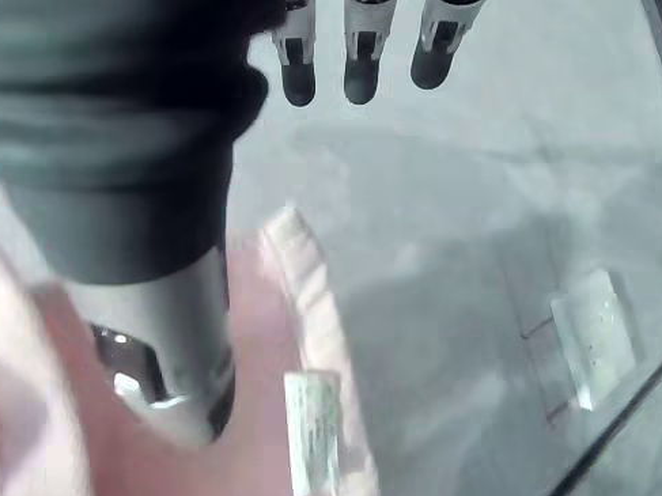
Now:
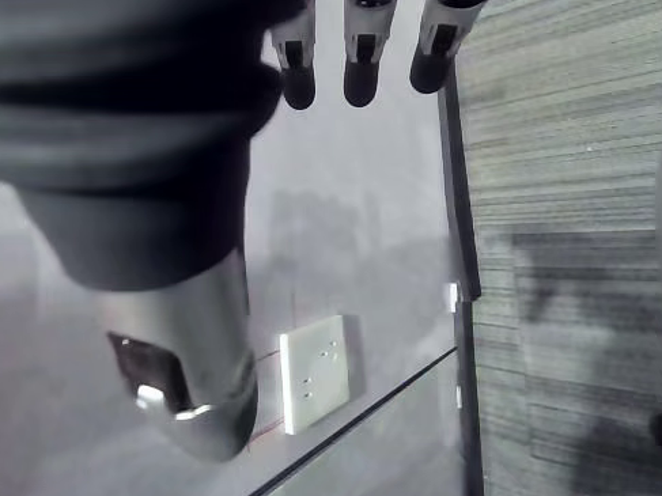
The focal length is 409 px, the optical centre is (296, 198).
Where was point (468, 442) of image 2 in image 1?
out of view
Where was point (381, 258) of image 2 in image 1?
[627, 196]
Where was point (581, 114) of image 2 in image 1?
out of view
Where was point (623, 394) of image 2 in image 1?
out of view
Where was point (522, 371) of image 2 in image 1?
out of view
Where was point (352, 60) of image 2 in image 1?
on the gripper
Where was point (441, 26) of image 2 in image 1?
on the gripper
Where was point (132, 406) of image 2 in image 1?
[436, 393]
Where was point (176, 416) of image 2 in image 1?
on the gripper
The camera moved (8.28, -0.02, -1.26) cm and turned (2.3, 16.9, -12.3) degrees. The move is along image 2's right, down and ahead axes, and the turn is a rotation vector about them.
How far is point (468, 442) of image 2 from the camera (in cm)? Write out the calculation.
Same point in image 1: out of view, so can't triangulate
Depth by eye ≈ 61.4 cm
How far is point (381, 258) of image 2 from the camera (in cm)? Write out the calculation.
Same point in image 1: (627, 196)
Lens distortion: small
With the camera's turn undone = (627, 196) rotated by (-2.3, -16.9, 12.3) degrees = (456, 259)
Shift in x = 456 - 381 = 75 px
Pixels from centre = 456 - 296 = 160 px
Depth = (focal length × move right - pixels from centre × move ahead) / shift = (409 × 8.28 - 160 × (-1.26)) / 75 = (3386.52 - (-201.6)) / 75 = 3588.12 / 75 = 47.8 cm
